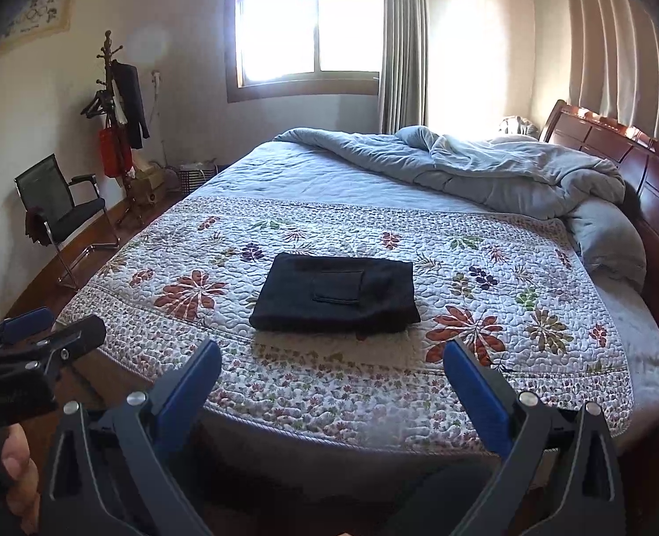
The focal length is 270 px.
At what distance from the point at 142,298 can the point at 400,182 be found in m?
1.085

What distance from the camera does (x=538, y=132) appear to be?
4.439ft

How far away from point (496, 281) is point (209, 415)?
0.686 m

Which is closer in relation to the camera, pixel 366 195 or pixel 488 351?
pixel 488 351

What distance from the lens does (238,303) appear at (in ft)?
1.819

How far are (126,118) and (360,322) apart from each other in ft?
7.344

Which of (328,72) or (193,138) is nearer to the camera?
(328,72)

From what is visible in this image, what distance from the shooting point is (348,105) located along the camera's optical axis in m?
1.922

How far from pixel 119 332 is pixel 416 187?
117.7cm

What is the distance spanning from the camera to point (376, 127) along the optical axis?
196.8 centimetres

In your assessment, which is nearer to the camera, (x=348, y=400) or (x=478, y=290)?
(x=348, y=400)

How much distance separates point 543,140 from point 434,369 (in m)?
1.846

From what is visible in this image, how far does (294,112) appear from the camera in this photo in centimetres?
204.2

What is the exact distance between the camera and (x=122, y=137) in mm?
1479

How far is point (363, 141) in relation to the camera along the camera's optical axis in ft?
4.557

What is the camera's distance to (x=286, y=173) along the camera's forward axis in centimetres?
126.6

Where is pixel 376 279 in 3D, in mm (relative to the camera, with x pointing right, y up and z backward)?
(95, -22, -537)

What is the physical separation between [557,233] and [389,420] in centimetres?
88.0

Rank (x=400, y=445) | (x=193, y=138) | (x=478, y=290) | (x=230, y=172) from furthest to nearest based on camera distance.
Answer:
(x=193, y=138)
(x=230, y=172)
(x=478, y=290)
(x=400, y=445)

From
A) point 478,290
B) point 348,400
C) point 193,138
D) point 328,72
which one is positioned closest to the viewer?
point 348,400

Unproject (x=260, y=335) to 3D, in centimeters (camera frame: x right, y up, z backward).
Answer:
(-13.3, -12.9, -49.7)

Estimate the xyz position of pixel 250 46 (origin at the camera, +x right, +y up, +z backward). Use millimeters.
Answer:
(-711, 1969, -1733)

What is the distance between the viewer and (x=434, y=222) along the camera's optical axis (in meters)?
0.832
